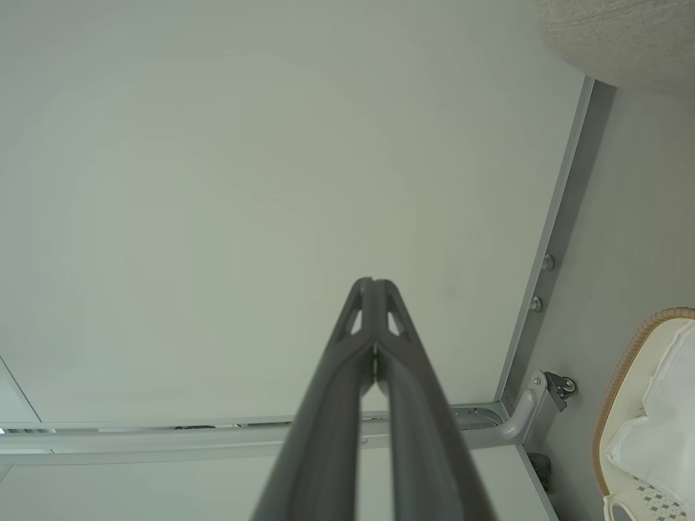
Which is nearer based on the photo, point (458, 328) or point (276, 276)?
point (276, 276)

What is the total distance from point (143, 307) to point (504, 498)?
32.09 inches

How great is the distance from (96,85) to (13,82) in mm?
122

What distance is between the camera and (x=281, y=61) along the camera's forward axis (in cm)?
53.6

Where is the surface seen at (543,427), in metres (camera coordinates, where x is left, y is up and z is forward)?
(-0.468, -0.399, 0.820)

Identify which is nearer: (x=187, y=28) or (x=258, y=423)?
(x=187, y=28)

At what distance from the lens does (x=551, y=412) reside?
0.787 meters

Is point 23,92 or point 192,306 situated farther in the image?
point 192,306

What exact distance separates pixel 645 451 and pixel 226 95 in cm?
76.8

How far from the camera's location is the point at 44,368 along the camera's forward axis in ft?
2.524

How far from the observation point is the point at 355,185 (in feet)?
2.067

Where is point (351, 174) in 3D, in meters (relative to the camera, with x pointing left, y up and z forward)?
(-0.008, 0.150, 0.621)

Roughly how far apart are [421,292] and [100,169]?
2.033 ft

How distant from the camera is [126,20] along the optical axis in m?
0.496

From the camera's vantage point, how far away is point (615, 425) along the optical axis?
1.433ft

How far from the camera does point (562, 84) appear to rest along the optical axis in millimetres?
558

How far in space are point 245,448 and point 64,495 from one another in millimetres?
363

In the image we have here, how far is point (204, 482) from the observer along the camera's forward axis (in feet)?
2.418

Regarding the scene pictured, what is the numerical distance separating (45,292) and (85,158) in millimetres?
294

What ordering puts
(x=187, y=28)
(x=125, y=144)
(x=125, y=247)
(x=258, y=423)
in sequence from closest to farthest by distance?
1. (x=187, y=28)
2. (x=125, y=144)
3. (x=125, y=247)
4. (x=258, y=423)

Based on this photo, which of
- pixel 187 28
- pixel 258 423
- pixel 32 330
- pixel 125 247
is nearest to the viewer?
pixel 187 28

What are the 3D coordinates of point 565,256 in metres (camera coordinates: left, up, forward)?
(-0.464, 0.008, 0.734)

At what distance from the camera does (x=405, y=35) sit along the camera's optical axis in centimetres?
52.3
